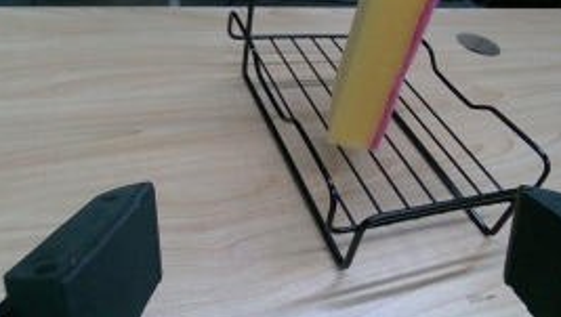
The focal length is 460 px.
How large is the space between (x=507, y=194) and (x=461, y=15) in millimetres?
371

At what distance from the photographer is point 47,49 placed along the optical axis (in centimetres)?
35.4

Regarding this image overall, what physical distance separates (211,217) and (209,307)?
5.7 cm

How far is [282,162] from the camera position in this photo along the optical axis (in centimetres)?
30.4

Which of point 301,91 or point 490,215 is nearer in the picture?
point 490,215

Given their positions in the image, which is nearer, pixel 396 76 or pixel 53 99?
pixel 396 76

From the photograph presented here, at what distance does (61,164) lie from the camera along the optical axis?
270 mm

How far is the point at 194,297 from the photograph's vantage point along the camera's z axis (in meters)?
0.22

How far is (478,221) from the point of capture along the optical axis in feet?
0.95

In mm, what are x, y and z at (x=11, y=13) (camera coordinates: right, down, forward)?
(-221, -119, 383)

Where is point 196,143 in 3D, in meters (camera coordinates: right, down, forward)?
(-0.055, -0.009, 0.303)

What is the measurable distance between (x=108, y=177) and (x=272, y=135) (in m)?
0.11

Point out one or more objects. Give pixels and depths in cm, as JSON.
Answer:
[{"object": "sponge", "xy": [389, 34], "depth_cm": 22.2}, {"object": "round grommet", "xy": [478, 45], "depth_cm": 49.7}]

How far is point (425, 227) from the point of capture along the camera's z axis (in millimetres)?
283

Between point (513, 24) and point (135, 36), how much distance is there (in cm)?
44.9

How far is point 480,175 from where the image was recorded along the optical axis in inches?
12.97

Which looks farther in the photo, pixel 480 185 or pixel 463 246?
pixel 480 185

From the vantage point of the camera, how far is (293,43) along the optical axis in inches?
16.79
